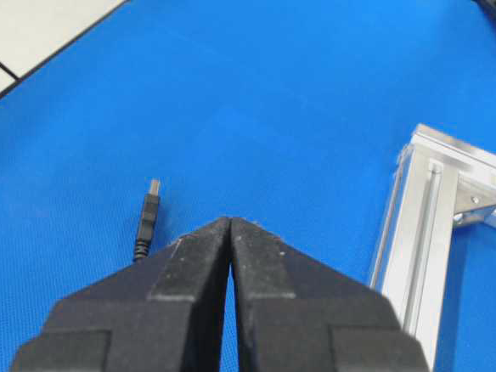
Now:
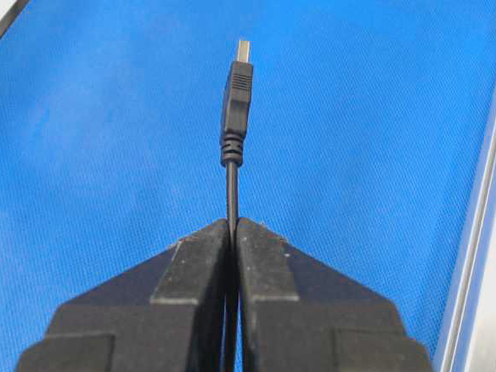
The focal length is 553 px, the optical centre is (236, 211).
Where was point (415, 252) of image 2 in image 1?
hidden
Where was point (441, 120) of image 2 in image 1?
[349, 236]
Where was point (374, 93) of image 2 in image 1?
[295, 211]
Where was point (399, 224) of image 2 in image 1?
hidden
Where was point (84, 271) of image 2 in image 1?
[21, 322]
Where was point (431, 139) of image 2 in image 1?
[340, 250]
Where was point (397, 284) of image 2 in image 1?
hidden
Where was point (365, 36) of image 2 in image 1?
[291, 169]
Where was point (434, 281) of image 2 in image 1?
hidden
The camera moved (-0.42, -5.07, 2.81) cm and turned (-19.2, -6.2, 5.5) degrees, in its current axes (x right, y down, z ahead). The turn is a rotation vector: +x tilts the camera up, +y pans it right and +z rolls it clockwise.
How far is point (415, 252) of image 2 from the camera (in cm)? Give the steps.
In image 1: hidden, so can't triangulate
Depth ≈ 23.0 cm
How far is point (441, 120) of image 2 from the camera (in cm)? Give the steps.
In image 1: (349, 236)
Lens distortion: small
With the camera's turn undone = (349, 236) rotated by (19.2, 6.2, -5.5) degrees = (413, 29)
Disparity in y = 29 - 120 = -91 px
Pixels from centre = 29 - 211 = -182 px
Depth = (focal length * move down - pixels from centre * move ahead) / disparity = (553 * (-5.07) - (-182) * 2.81) / (-91) = (-2803.71 - (-511.42)) / (-91) = -2292.29 / (-91) = 25.2 cm
